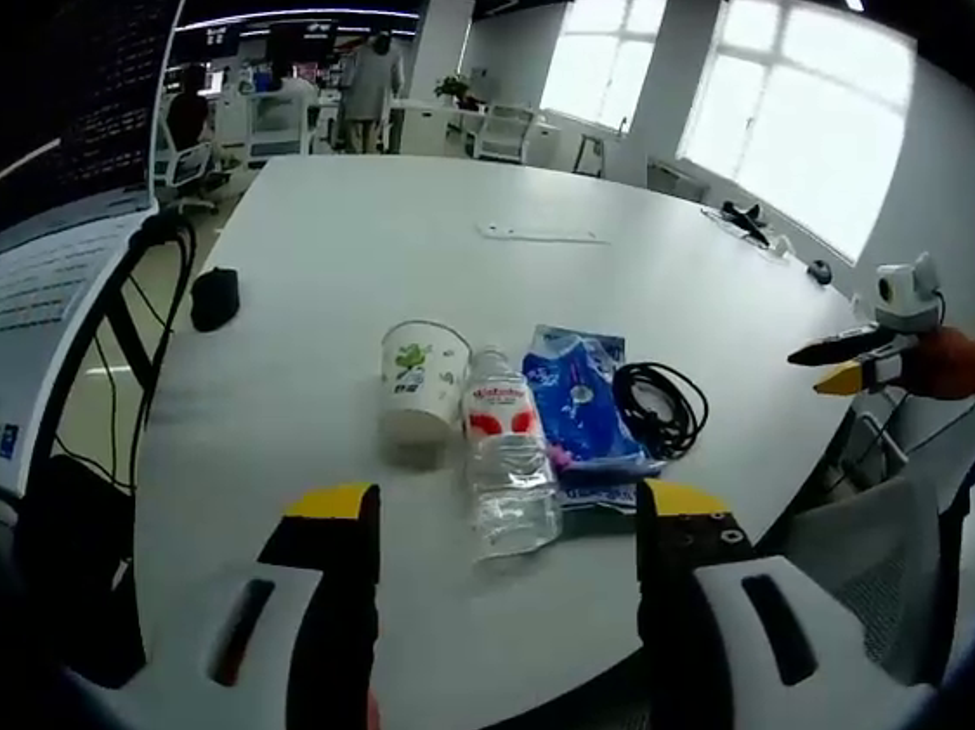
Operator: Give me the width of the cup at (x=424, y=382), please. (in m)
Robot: Around 0.060 m, I'd say.
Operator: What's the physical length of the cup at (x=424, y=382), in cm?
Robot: 9.4 cm, roughly.
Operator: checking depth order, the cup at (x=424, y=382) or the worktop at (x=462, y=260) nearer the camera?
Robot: The cup is nearer the lens.
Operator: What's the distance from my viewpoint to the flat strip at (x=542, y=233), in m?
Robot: It's about 0.674 m away.
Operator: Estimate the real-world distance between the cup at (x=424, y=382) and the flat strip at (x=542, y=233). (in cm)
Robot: 49.7 cm
